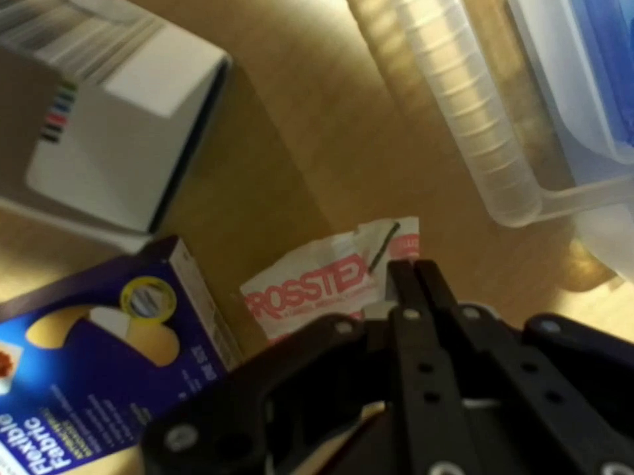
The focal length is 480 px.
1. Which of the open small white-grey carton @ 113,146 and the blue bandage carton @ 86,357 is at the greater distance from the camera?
That would be the blue bandage carton.
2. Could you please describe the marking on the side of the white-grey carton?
It has a short strip of small coloured squares, including blue and red ones.
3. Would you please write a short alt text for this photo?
A black gripper reaches towards a torn paper wrapper with red lettering on a brown surface, with cartons and clear plastic containers around it.
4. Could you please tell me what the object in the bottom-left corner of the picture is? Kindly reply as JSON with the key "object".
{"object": "blue box of fabric bandages"}
